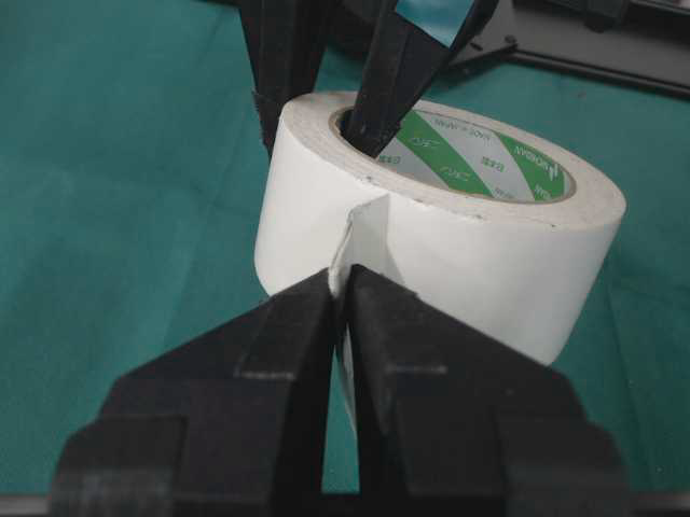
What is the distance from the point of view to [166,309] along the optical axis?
0.347 m

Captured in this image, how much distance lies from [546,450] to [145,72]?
0.468 meters

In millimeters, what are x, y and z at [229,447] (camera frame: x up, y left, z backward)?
(-18, 11, -69)

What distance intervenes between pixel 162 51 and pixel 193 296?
0.233 m

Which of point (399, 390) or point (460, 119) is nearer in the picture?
point (399, 390)

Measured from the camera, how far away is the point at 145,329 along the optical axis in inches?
13.26

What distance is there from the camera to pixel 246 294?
360 millimetres

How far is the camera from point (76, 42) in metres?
0.496

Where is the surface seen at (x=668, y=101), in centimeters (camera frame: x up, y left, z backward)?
(13.0, -25.5, -54.6)

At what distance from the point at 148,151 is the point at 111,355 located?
0.501 ft

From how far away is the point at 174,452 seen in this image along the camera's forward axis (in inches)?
2.67

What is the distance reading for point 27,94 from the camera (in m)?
0.450

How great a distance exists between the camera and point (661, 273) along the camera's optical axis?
0.411 m

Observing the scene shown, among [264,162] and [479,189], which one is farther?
[264,162]

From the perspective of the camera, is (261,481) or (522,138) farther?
(522,138)

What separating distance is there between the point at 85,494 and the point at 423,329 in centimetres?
5.4

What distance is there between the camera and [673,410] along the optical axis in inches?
13.52

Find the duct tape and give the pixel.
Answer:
(432, 233)
